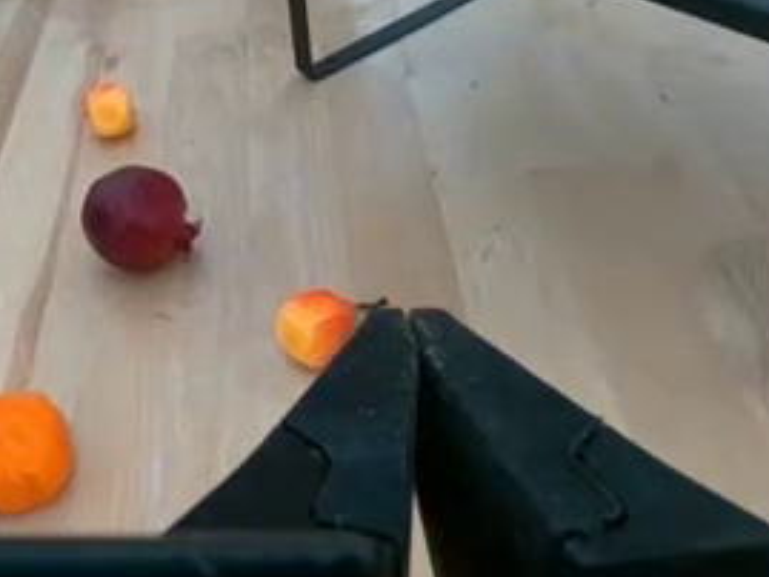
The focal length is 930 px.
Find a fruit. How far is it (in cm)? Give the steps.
Pixel: (18, 444)
Edges: (20, 392), (20, 512)
Size in pixels = 512 − 392 = 120 px
True size ≈ 4.3 cm
Depth = focal length × true size / size in pixels = 930 × 4.3 / 120 = 33.3 cm
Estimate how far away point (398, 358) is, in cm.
8.9
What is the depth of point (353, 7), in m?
0.62
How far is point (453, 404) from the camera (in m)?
0.08
